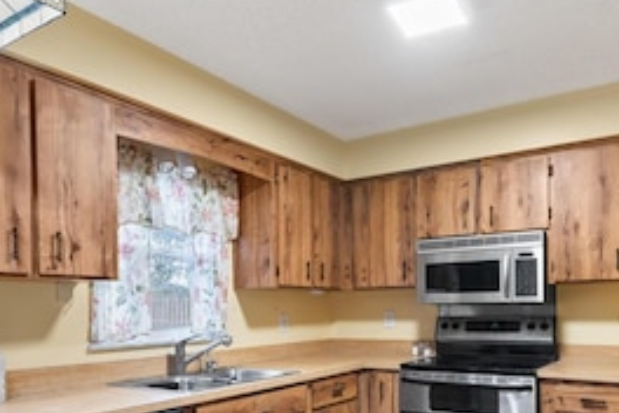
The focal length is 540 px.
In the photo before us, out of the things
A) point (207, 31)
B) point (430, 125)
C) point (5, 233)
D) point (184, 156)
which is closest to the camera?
point (5, 233)

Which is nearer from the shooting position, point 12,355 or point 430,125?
point 12,355

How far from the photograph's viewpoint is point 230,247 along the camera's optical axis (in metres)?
3.52

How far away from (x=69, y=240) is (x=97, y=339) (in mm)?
577

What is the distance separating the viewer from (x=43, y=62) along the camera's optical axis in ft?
7.60

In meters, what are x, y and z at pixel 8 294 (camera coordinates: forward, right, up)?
(2.26, -1.25, -0.39)

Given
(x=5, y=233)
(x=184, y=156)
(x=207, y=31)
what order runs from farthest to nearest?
(x=184, y=156), (x=207, y=31), (x=5, y=233)

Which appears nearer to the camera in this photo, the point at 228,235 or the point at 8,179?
the point at 8,179

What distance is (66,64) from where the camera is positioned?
2.41 meters

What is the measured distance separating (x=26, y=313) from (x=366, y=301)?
250cm

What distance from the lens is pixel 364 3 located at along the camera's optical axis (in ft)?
8.12

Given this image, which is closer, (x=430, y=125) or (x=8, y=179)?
(x=8, y=179)

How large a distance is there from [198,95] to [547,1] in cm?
170

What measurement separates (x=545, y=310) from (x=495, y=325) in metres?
0.31

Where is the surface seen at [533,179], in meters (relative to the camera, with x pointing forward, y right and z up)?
(3.37, 1.36, 0.12)

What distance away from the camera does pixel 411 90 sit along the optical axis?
11.1 ft

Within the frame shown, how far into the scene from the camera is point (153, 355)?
9.04 feet

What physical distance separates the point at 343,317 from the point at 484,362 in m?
1.33

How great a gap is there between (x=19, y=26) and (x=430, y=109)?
2748 mm

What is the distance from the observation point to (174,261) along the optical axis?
10.1ft

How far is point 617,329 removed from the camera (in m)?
3.17

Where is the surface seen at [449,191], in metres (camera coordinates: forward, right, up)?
(3.67, 0.92, 0.05)

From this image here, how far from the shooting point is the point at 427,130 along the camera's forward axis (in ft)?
12.8
